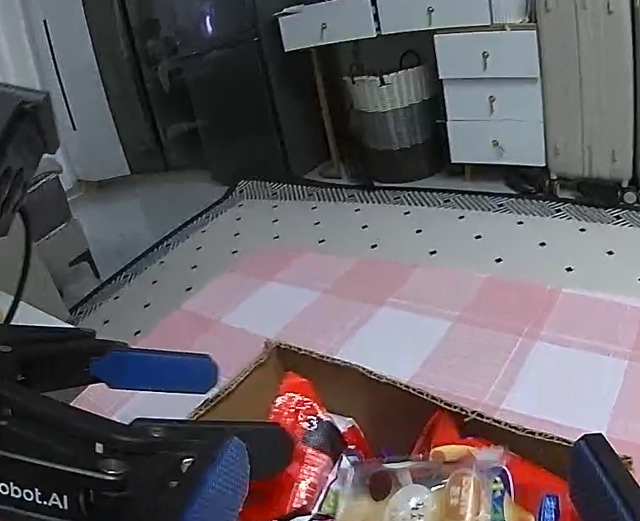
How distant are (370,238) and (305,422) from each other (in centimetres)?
156.0

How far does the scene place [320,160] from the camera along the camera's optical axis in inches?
98.42

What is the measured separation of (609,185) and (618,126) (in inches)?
9.32

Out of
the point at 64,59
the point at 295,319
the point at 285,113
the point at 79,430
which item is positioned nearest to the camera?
the point at 79,430

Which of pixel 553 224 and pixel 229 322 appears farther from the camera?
pixel 553 224

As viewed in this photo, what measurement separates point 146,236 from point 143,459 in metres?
2.297

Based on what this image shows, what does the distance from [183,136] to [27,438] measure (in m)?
2.930

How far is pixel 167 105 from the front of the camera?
2799 mm

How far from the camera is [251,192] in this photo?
7.961ft

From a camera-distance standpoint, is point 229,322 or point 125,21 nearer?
point 229,322

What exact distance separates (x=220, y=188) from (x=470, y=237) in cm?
146.4

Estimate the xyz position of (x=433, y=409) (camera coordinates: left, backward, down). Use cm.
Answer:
(-4.7, -20.4, 6.3)

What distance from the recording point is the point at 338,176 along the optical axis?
232.9cm

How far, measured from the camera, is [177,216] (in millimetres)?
2416

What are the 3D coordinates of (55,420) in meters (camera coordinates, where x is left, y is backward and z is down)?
(0.075, -0.122, 0.041)

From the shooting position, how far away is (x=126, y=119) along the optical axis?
3052 mm

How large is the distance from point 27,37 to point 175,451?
3.838m

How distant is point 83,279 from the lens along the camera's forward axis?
6.386 feet

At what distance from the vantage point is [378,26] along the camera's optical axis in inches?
70.88

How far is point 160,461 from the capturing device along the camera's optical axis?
0.129 m

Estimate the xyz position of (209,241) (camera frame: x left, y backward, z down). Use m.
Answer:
(0.452, -2.039, -0.083)

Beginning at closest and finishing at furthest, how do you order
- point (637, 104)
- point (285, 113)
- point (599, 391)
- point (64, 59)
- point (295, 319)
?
1. point (599, 391)
2. point (295, 319)
3. point (637, 104)
4. point (285, 113)
5. point (64, 59)

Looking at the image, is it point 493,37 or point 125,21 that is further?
point 125,21
